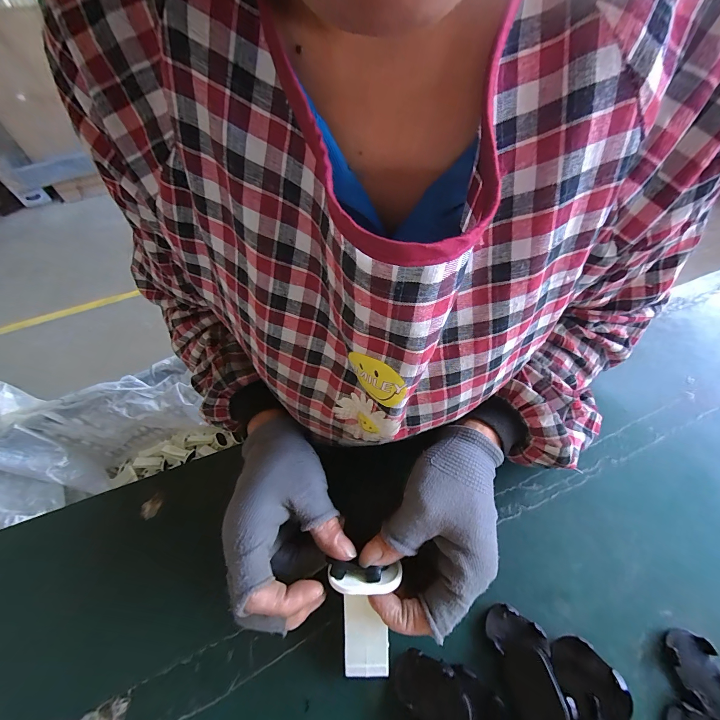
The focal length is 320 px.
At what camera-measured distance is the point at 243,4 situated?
0.121 m

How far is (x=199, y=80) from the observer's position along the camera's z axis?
131 millimetres

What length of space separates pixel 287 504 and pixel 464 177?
0.729 feet

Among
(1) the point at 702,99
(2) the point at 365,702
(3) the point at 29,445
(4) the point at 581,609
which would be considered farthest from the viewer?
(3) the point at 29,445

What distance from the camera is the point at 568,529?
266 mm

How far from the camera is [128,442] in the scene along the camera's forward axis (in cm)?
81.3

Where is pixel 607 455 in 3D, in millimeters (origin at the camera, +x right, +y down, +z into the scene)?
(232, 90, 296)

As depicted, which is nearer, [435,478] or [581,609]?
[435,478]

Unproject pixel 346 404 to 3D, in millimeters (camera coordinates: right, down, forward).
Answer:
(-9, 30, 213)

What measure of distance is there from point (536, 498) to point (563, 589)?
0.212 feet

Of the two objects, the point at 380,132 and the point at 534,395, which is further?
the point at 534,395

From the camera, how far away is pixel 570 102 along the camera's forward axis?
0.394 feet

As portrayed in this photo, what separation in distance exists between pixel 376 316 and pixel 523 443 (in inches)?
7.40

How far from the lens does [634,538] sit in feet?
0.849

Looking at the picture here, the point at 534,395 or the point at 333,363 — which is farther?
the point at 534,395

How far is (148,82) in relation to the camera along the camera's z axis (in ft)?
0.510

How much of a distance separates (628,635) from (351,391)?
10.48 inches

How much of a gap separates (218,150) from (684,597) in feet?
1.375

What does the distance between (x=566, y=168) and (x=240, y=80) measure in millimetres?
138

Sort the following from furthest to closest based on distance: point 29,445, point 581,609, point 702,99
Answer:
point 29,445
point 581,609
point 702,99

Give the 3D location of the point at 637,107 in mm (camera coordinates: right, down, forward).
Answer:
(106, -96, 120)

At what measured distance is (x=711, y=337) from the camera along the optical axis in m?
0.375

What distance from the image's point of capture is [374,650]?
0.209m
